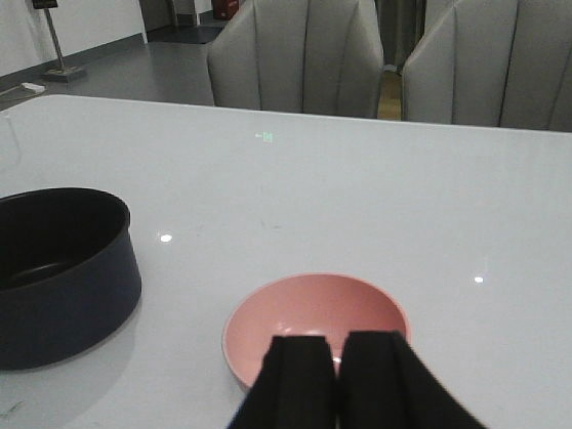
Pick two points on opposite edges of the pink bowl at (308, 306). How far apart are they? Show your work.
Actual span ≈ 13.3 cm
Opposite edges: (223, 343), (395, 302)
Apparent span = √((395 − 223)² + (343 − 302)²) = 177 px
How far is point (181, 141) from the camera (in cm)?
83.8
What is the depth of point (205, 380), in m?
0.403
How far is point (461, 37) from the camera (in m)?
1.201
